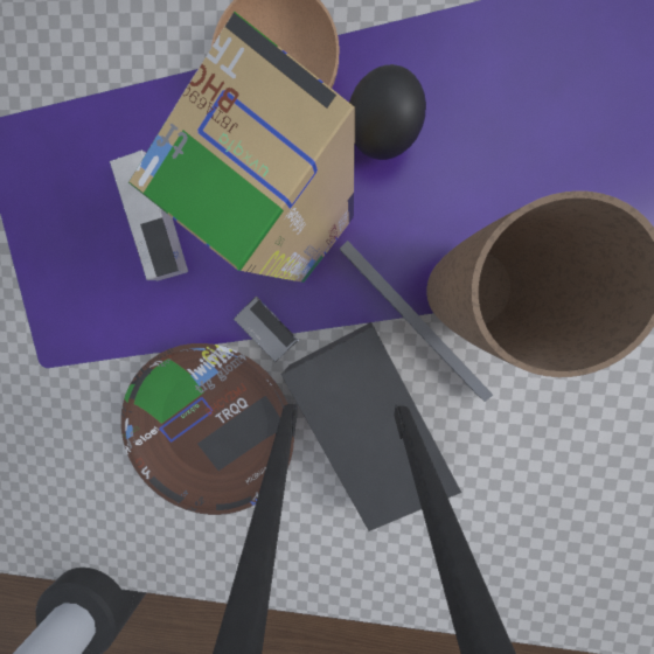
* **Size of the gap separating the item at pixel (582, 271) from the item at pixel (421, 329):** 10 millimeters
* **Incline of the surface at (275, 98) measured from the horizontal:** 0 degrees
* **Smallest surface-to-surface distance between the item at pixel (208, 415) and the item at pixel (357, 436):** 11 millimeters
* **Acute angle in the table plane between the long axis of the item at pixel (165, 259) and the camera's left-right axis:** 75 degrees
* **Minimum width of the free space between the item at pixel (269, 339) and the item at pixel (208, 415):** 13 millimeters
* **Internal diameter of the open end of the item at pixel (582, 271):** 79 millimeters
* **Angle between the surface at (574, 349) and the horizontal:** 89 degrees
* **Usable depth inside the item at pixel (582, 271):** 116 millimeters
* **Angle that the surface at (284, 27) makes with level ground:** 32 degrees
